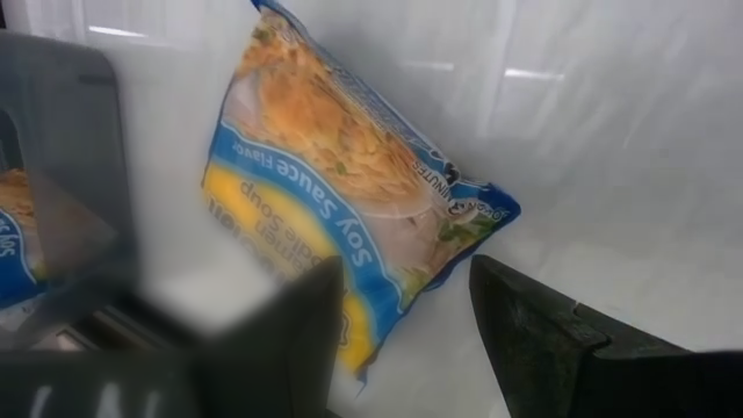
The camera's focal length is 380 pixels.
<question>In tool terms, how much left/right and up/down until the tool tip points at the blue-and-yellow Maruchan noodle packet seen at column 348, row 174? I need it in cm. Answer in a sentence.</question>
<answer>For a straight-on approach to the blue-and-yellow Maruchan noodle packet seen at column 348, row 174, shift the end effector 2.0 centimeters to the left and 2.2 centimeters up.</answer>
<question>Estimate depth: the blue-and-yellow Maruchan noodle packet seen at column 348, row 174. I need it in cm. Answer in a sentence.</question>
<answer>The blue-and-yellow Maruchan noodle packet seen at column 348, row 174 appears at a camera distance of 13.5 centimeters.</answer>
